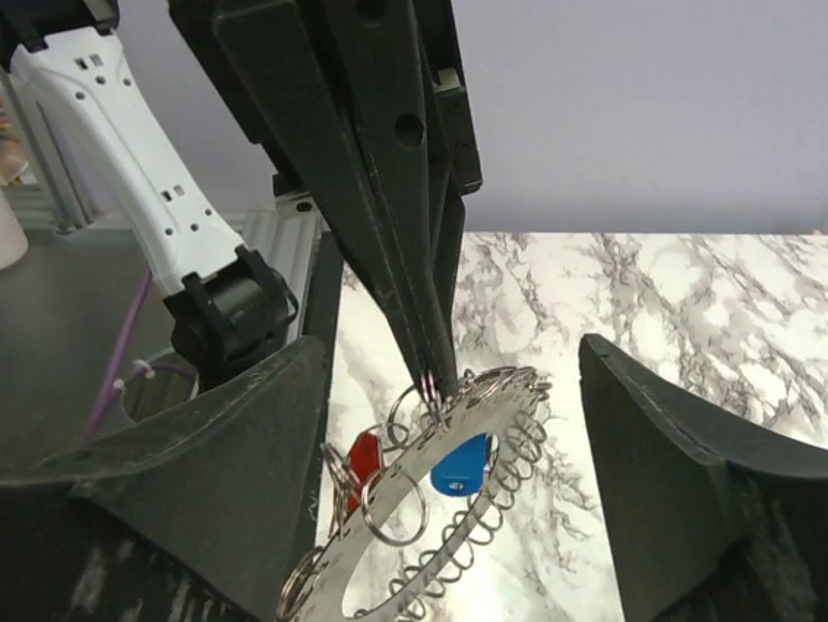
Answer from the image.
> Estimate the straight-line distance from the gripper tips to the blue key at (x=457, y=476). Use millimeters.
69 millimeters in a straight line.
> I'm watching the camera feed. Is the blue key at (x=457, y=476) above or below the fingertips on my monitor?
The blue key at (x=457, y=476) appears below the fingertips in the shot.
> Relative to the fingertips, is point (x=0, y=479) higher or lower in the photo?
Point (x=0, y=479) is lower in the photo.
